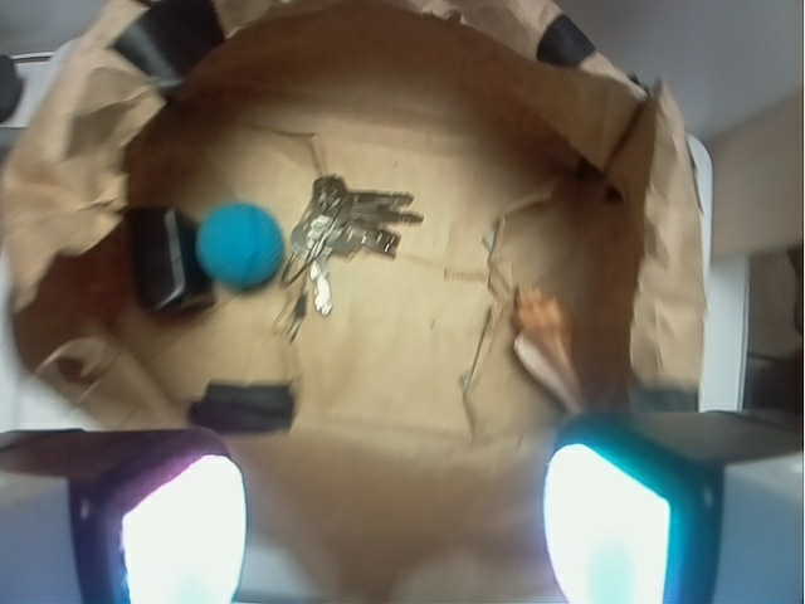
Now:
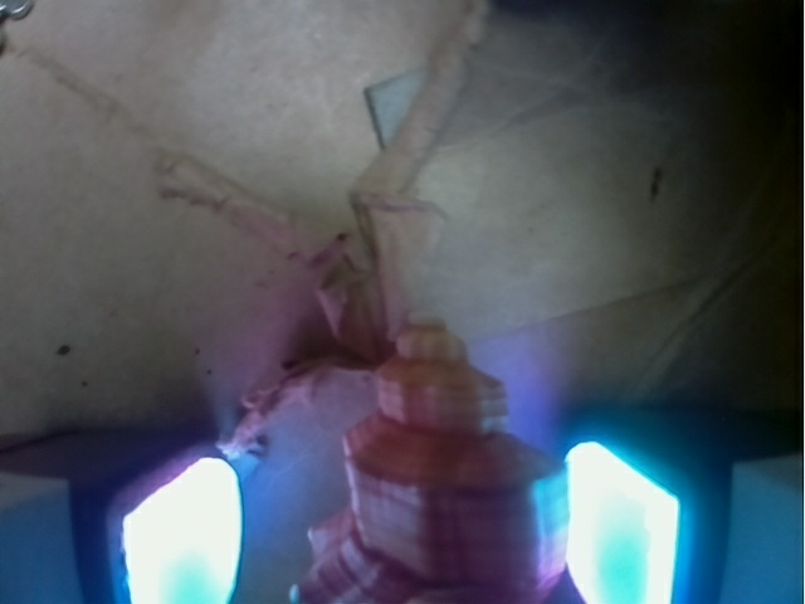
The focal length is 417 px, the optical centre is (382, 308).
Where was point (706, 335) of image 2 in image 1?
[589, 262]
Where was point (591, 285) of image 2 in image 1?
[552, 261]
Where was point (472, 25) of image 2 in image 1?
[499, 217]
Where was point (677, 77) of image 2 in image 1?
[551, 206]
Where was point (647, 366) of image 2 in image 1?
[577, 275]
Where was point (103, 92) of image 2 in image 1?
[426, 260]
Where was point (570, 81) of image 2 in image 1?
[526, 219]
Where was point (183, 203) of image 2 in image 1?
[451, 278]
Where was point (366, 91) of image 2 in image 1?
[482, 239]
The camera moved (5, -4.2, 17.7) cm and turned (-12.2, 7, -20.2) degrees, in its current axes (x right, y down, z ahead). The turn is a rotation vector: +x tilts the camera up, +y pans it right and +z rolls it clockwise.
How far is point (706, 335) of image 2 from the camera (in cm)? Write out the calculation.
In image 1: (589, 262)
Lens distortion: too large to triangulate
Estimated depth ≈ 6.0 cm
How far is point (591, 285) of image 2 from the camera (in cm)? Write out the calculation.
In image 1: (552, 261)
Lens distortion: small
With the camera's turn undone = (552, 261) rotated by (12.2, -7, 20.2) degrees = (521, 227)
Shift in x = 521 − 591 = -70 px
Pixels from centre = 521 − 382 = 139 px
Depth = (focal length × move right − pixels from centre × move ahead) / shift = (417 × 5 − 139 × 17.7) / (-70) = (2085 − 2460.3) / (-70) = -375.3 / (-70) = 5.4 cm
